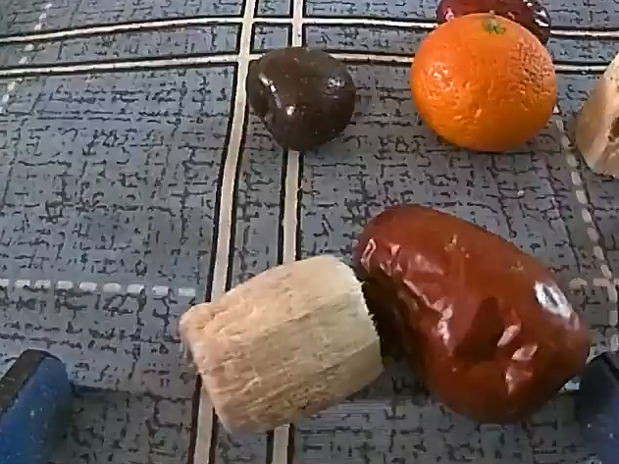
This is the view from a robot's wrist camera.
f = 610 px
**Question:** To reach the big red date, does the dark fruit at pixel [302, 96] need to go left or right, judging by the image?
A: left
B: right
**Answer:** B

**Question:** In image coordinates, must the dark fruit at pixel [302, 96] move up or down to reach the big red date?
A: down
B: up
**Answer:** A

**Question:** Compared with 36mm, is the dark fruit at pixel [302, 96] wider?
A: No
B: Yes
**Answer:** A

